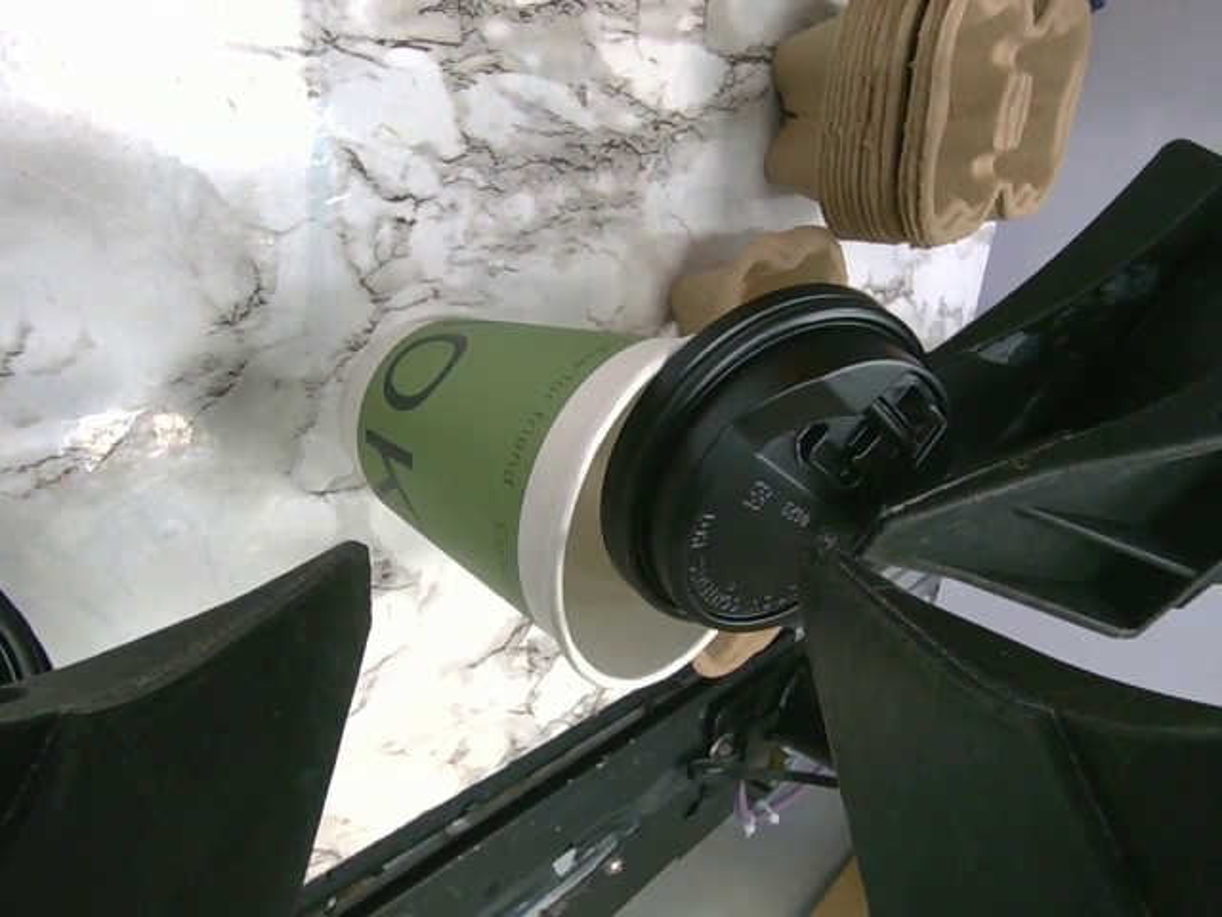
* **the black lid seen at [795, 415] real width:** 0.082 m
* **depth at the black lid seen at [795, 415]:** 0.149 m
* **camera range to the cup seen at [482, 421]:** 0.168 m
